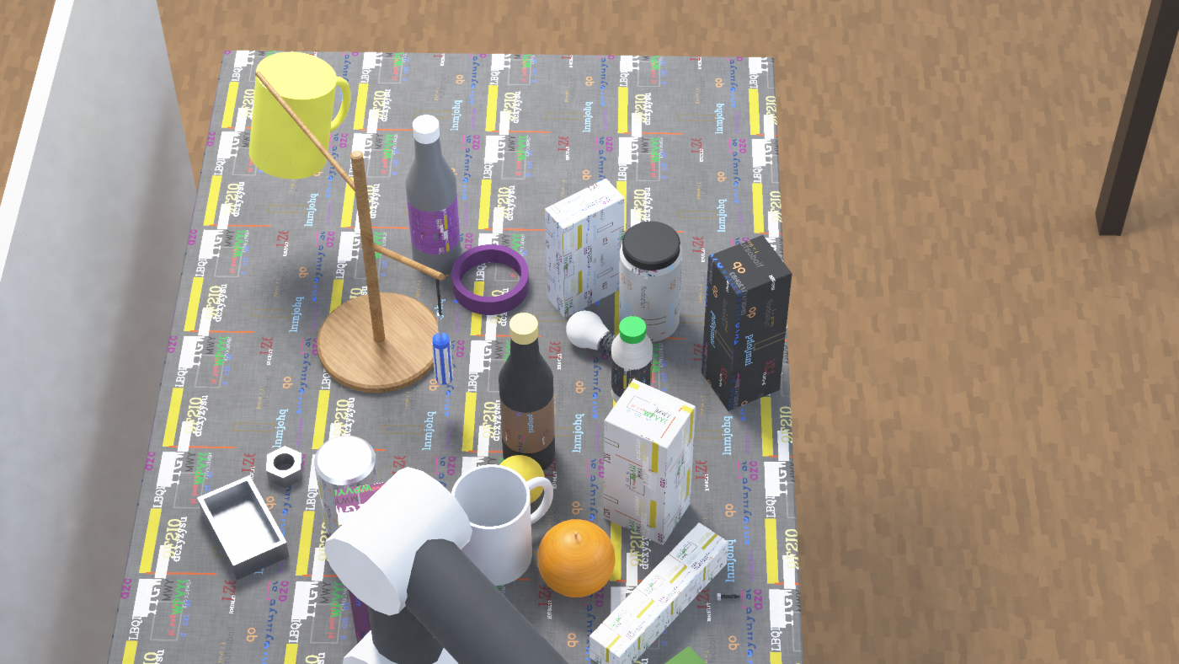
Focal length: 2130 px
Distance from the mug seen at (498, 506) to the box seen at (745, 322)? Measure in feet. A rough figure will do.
1

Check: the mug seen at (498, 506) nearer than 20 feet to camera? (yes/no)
yes

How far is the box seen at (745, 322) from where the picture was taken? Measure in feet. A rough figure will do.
8

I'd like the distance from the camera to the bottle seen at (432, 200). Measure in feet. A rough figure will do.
8

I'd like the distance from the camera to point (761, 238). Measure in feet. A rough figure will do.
8

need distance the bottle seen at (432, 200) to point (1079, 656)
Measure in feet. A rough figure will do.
5

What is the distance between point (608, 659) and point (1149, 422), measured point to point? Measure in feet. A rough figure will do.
6

